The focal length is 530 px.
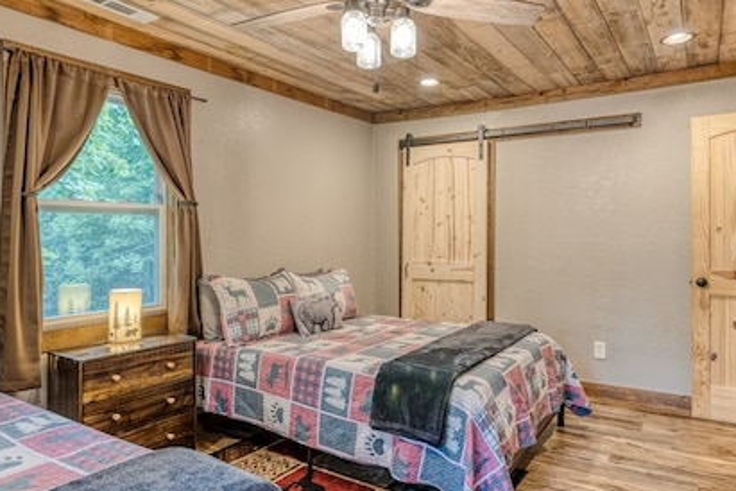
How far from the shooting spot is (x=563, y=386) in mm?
3357

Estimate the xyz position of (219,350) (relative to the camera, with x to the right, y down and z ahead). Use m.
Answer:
(-0.87, 0.61, 3.35)

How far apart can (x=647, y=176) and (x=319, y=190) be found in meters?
2.71

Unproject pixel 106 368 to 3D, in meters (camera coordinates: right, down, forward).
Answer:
(-1.27, 0.59, 2.81)

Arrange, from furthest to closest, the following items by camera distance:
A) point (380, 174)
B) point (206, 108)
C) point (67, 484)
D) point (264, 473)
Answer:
point (380, 174) → point (206, 108) → point (264, 473) → point (67, 484)

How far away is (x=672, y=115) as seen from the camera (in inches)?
150

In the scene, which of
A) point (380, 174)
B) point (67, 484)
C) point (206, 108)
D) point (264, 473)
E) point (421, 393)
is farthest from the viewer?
point (380, 174)

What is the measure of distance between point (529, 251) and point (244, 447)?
265 centimetres

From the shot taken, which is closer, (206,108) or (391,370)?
(391,370)

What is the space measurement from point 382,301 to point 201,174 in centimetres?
241

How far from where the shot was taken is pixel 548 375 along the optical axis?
3154 mm

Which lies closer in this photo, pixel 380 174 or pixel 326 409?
pixel 326 409

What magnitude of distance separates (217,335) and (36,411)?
1.35 metres

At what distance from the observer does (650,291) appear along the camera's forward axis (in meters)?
3.93

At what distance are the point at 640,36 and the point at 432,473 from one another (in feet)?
8.90

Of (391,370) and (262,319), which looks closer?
(391,370)

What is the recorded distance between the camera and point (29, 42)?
2.85 m

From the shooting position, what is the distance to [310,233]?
4.66m

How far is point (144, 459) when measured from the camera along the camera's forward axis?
163 centimetres

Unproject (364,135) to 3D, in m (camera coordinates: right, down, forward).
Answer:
(-0.02, -1.12, 5.32)

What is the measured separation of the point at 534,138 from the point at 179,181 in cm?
284

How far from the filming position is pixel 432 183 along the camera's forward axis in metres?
5.01

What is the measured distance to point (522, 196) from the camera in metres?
4.52
